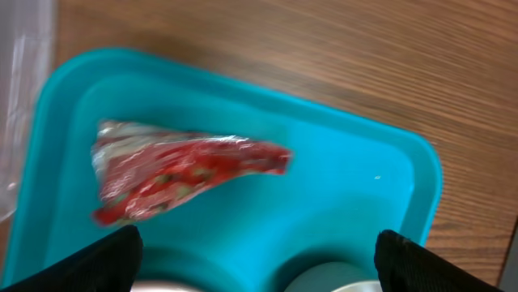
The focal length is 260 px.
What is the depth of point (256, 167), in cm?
18.1
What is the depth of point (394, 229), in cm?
23.2
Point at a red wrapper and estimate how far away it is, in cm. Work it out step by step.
Pixel: (159, 165)
Edges: (97, 173), (283, 173)
Apparent span = 283 - 97 = 186 px
True span ~ 12.5 cm
Distance = focal length * true span / apparent span = 260 * 12.5 / 186 = 17.5 cm
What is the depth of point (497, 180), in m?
0.252
